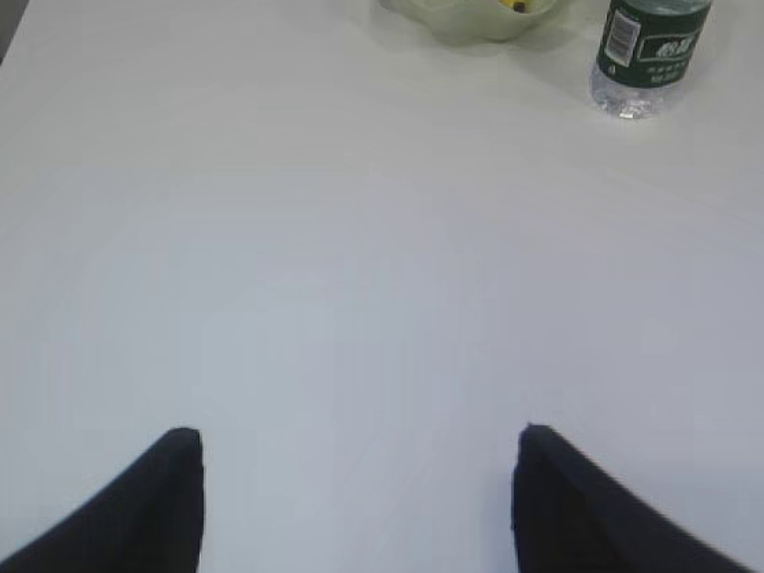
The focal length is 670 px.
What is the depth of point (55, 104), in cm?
52.2
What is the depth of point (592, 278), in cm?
39.9
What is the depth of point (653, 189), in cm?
43.6
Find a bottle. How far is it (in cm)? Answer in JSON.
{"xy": [652, 26], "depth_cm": 41.6}
